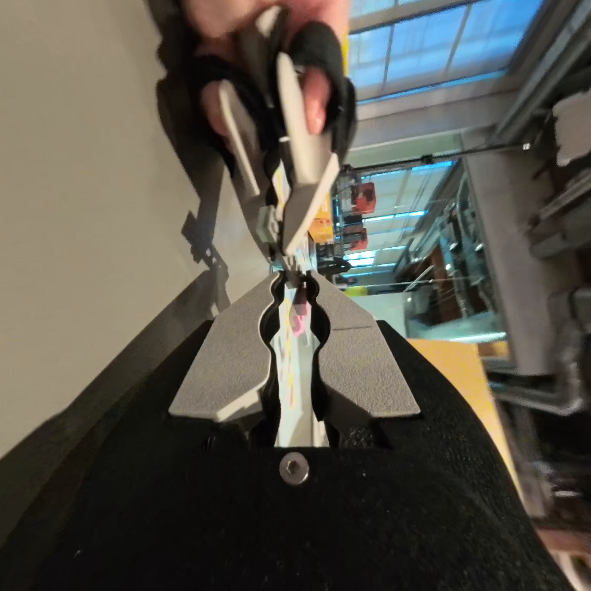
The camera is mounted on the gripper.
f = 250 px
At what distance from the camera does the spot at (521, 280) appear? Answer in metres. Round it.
2.61 metres
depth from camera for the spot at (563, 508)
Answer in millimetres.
2577 millimetres
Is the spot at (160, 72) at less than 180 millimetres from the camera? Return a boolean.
true
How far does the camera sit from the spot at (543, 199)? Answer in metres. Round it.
2.74 metres
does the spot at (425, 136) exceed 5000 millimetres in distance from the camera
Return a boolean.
false
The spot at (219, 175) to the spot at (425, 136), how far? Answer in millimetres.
3813 millimetres
